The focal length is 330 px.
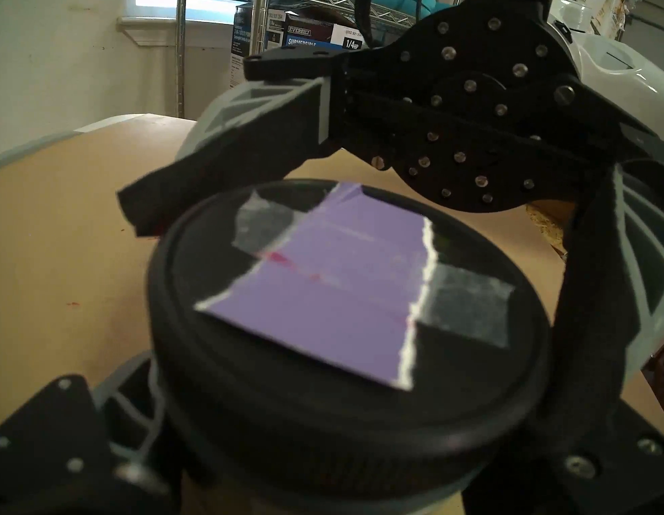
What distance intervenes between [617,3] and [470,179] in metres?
2.796

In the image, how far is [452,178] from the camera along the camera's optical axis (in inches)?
5.16

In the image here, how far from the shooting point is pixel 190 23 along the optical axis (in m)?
0.761

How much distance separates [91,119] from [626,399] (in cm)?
111.5

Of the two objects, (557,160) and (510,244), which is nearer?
(557,160)

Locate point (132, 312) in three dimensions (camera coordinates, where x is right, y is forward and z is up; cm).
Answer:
(-8.7, 13.7, -2.5)

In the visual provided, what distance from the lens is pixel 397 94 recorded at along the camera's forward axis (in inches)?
4.98

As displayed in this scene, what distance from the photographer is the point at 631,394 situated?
15.0 centimetres

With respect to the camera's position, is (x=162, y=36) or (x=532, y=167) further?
(x=162, y=36)

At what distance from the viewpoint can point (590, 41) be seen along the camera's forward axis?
7.17 inches

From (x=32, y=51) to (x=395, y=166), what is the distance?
0.984 m

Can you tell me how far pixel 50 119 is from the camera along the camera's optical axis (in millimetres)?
714

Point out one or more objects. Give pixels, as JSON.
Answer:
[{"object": "lilac swatch", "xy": [334, 286]}]

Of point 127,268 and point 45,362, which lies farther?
point 127,268

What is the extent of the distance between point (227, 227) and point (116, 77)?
3.284ft

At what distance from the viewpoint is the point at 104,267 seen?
0.155 meters

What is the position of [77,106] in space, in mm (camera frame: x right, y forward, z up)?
(-665, 740, 390)

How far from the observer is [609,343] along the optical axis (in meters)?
0.047
